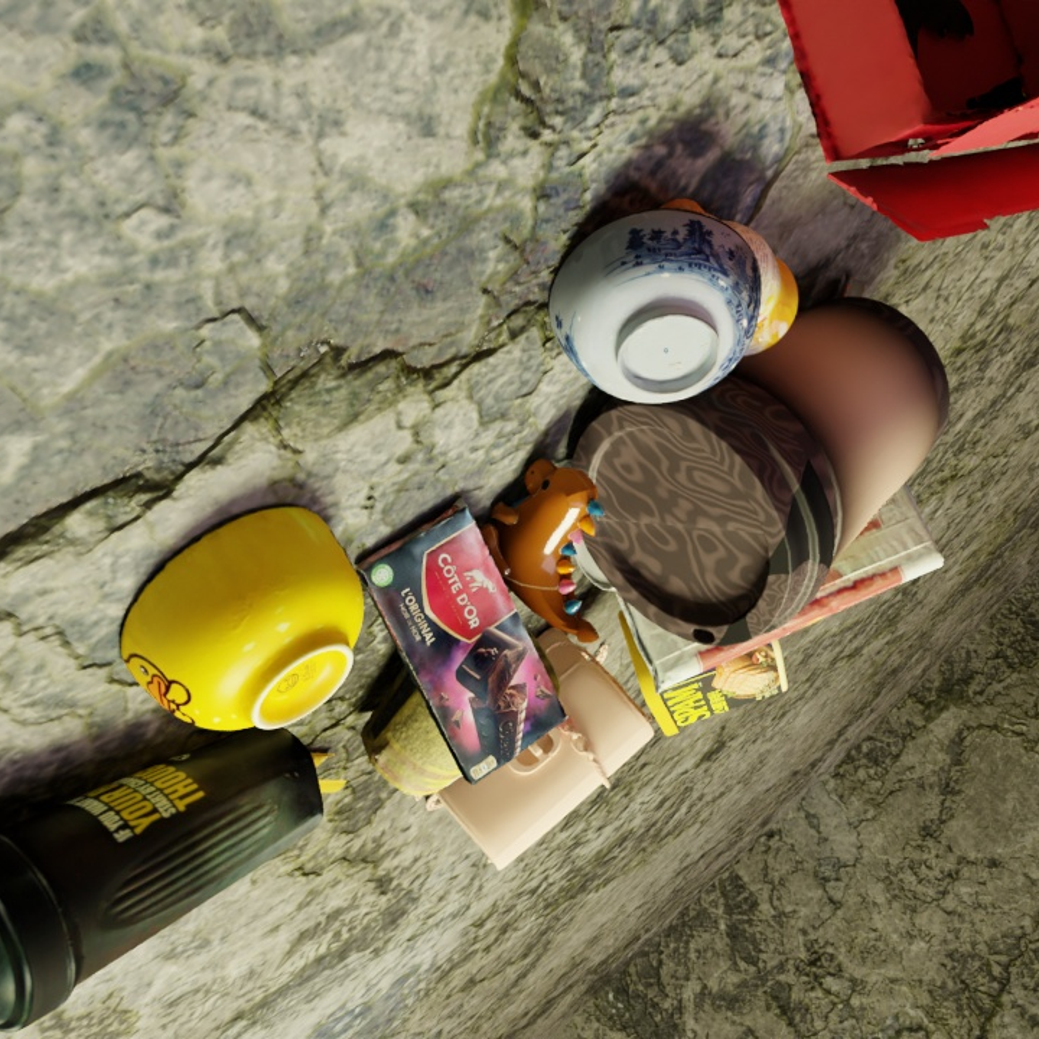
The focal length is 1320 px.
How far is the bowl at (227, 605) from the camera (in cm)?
64.5
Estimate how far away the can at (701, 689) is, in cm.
101.4
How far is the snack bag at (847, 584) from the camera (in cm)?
93.5
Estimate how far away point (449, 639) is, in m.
0.759
